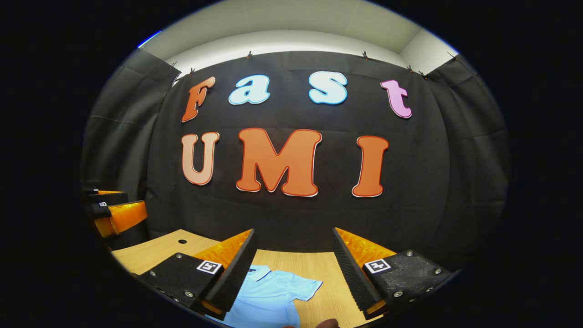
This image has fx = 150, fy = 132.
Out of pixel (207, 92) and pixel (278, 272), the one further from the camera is pixel (207, 92).
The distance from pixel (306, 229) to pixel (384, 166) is 0.49 m.
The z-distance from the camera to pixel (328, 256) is 0.58 m.
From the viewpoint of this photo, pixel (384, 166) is 0.58 m away.
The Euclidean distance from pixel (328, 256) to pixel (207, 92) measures 1.26 m.
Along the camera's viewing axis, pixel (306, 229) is 0.61 m out.
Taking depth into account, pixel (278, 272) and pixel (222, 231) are 0.38 m apart.
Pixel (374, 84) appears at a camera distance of 0.62 m.
